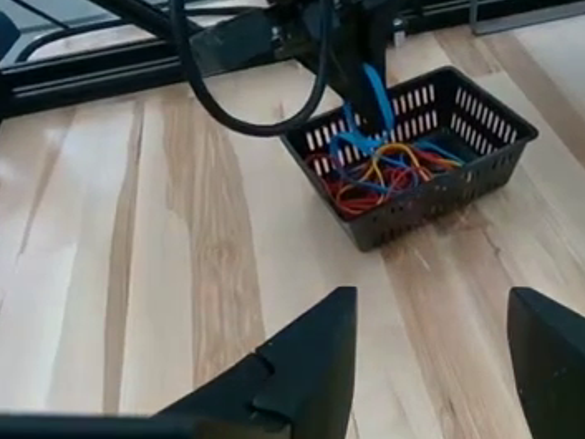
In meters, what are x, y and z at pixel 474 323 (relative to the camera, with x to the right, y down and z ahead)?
(0.114, 0.066, 0.323)

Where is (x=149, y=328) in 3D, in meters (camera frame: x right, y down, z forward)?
(-0.091, 0.072, 0.374)

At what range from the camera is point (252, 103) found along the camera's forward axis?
539 millimetres

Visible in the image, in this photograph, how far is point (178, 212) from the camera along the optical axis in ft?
1.47

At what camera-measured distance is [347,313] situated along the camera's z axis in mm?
90

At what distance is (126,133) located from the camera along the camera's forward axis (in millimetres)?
540

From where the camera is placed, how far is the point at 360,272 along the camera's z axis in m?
0.37

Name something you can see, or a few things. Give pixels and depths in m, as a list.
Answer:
- blue strip (381, 103): 0.349 m
- bin (415, 156): 0.426 m

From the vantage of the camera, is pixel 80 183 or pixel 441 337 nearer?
pixel 441 337

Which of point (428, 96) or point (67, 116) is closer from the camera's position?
point (428, 96)

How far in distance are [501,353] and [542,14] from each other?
1.426 feet

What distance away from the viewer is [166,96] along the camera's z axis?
22.68 inches

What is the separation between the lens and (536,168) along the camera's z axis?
40.3cm

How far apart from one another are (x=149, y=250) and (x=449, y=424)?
0.25 metres

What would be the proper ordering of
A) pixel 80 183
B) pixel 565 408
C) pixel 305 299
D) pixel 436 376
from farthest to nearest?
1. pixel 80 183
2. pixel 305 299
3. pixel 436 376
4. pixel 565 408

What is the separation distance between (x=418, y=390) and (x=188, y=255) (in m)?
0.20

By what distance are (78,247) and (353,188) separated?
0.706 feet

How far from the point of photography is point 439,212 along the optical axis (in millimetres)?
380
